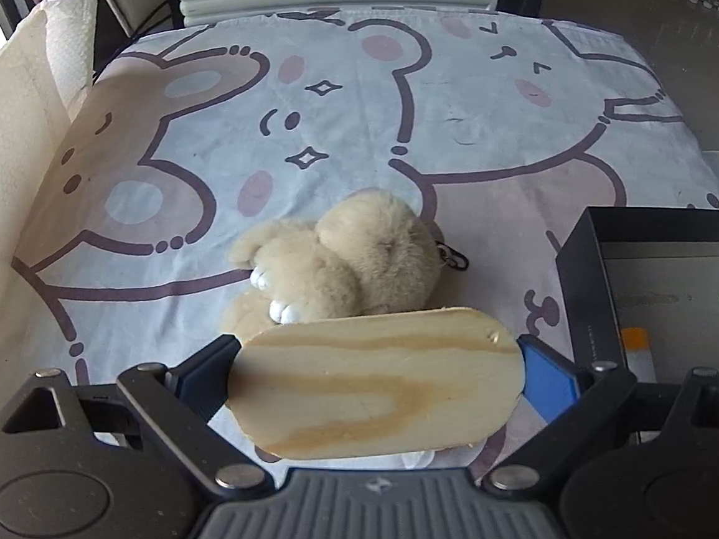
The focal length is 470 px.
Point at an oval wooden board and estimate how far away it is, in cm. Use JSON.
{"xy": [432, 378], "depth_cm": 12.9}
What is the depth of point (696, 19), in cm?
101.2
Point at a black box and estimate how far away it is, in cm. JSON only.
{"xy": [653, 269], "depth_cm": 34.0}
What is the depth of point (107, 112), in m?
0.46
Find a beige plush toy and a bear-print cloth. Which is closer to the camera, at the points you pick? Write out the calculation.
Beige plush toy: pixel (366, 257), depth ≈ 26.8 cm
Bear-print cloth: pixel (501, 126), depth ≈ 43.4 cm
Depths: 26.8 < 43.4
Closer to the camera: beige plush toy
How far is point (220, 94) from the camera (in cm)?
46.4
